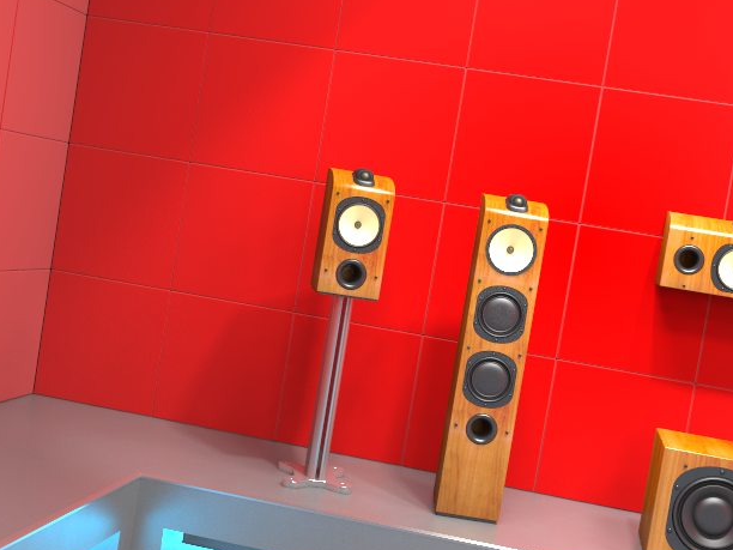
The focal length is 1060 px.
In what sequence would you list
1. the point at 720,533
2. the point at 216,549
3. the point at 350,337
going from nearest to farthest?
the point at 720,533
the point at 216,549
the point at 350,337

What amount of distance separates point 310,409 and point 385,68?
4.29 feet

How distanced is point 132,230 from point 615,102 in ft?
6.22

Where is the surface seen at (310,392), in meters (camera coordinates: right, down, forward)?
(-0.21, 0.45, 4.04)

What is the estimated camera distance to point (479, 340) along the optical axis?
3.35 metres

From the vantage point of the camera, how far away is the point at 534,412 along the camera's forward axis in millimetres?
3876

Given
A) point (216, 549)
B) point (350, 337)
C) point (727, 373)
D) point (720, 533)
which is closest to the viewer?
point (720, 533)

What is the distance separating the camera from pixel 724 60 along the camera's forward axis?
3.71m

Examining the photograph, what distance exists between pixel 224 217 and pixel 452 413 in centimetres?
127

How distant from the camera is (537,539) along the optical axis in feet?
10.8

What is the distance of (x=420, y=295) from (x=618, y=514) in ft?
3.48

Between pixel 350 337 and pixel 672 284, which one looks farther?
pixel 350 337

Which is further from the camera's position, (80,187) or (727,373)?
(80,187)

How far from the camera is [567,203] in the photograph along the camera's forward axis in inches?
151

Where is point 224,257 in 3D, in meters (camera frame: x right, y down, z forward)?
(-0.54, -0.07, 4.09)

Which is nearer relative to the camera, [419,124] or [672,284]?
[672,284]

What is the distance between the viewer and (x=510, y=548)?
10.3ft

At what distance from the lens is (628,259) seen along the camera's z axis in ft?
12.4

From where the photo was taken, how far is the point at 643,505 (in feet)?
11.5

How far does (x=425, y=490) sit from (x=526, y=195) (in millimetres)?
1118

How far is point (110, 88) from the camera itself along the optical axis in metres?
4.17

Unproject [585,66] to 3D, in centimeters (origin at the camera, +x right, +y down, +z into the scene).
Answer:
(79, -75, 381)

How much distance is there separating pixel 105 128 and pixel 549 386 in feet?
6.45
